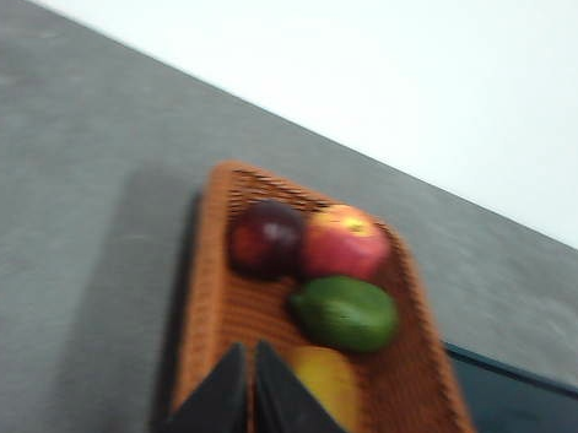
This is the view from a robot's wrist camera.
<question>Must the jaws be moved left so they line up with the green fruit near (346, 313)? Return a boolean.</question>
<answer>False</answer>
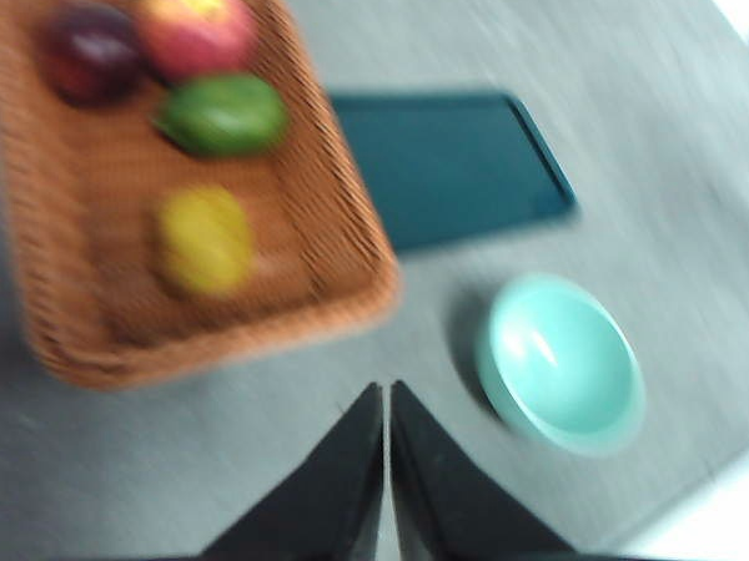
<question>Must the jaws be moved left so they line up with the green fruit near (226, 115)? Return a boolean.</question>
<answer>True</answer>
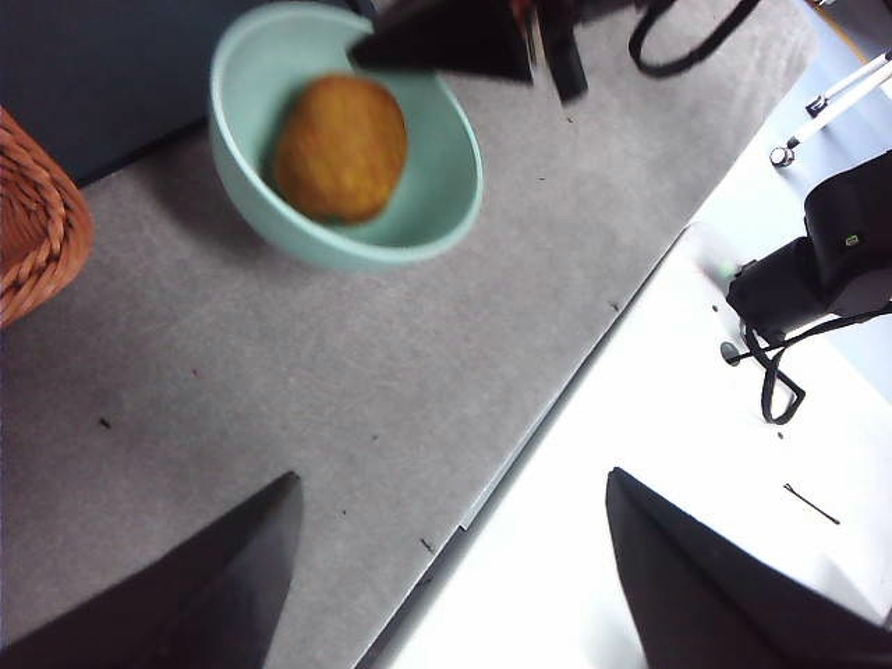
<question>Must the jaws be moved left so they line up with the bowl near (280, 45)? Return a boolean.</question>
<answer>True</answer>
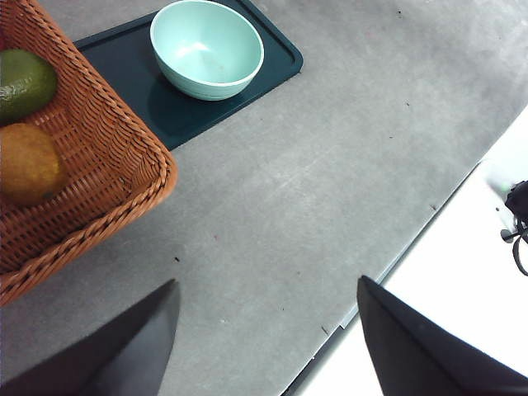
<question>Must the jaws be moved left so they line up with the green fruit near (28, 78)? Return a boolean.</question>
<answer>True</answer>
